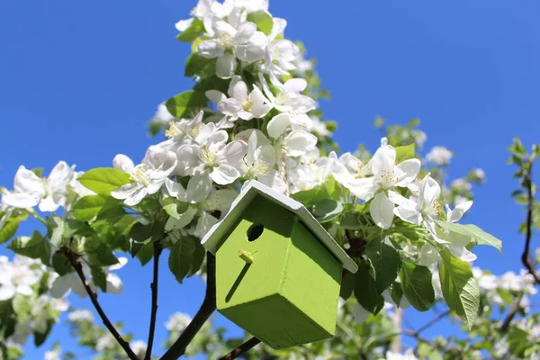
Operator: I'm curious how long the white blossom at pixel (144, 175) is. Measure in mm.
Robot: 45
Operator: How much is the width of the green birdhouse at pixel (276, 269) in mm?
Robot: 68
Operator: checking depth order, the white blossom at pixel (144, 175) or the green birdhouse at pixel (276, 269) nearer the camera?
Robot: green birdhouse
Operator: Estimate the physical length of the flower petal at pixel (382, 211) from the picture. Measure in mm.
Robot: 21
